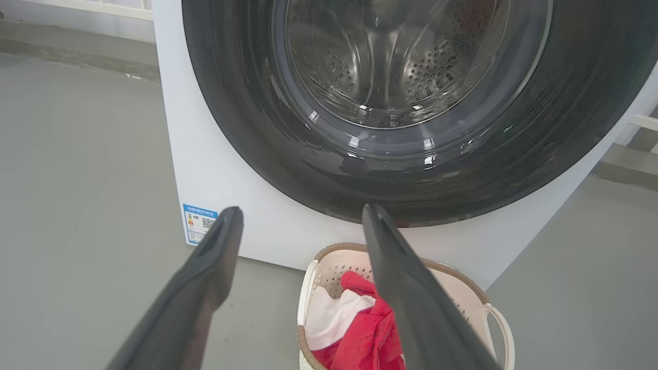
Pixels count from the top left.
How much distance separates the camera from the cream basket at [464, 296] (millimeters)? Answer in JSON.
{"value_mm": 556}

Which object, point [68, 17] or the washing machine at [171, 104], has more distance to the camera? Answer in JSON.
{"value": "point [68, 17]"}

Depth reading at point [96, 242] (millimeters)? Answer in JSON.
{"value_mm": 547}

Any idea how far the washing machine at [171, 104] is from the cream basket at [464, 296] (millimeters)? Answer in JSON.
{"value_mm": 578}

From where this photo was taken, how far away is point [125, 160] (millimeters)? Answer in JSON.
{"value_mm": 726}

What's the 3D distance point [109, 288] to point [135, 62] (millimeters)? Answer in JSON.
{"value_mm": 908}

